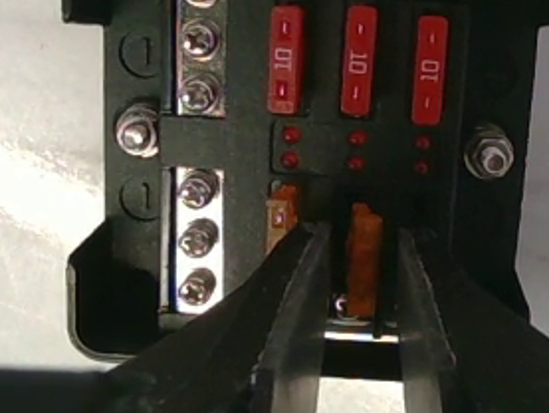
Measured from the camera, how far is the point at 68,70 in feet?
0.580

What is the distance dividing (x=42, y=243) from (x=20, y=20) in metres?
0.051

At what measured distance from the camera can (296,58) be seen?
13.8 centimetres

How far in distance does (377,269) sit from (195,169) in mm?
40

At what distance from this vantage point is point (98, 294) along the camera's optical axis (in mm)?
157

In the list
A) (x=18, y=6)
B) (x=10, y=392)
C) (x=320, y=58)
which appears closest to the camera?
(x=10, y=392)

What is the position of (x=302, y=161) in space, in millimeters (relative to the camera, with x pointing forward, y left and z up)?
(147, -5, 9)

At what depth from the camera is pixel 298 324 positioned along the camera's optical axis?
0.350 ft

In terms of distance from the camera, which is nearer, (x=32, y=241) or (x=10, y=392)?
(x=10, y=392)

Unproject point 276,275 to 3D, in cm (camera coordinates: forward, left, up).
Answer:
(11.5, -0.1, -1.0)

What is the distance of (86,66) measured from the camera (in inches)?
6.92

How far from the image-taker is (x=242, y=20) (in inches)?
5.55

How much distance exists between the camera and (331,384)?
0.620ft

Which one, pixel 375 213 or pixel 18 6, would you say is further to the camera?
pixel 18 6

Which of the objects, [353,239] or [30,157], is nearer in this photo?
[353,239]

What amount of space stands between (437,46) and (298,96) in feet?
0.087

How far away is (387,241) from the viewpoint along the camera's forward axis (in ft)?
0.488

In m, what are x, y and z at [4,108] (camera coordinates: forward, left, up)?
(0.181, 0.060, 0.022)

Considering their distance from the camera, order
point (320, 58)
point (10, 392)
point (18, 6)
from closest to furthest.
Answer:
1. point (10, 392)
2. point (320, 58)
3. point (18, 6)

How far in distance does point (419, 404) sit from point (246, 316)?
0.097 ft

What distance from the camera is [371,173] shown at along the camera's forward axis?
0.147 meters

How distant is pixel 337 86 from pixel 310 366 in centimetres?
5.0
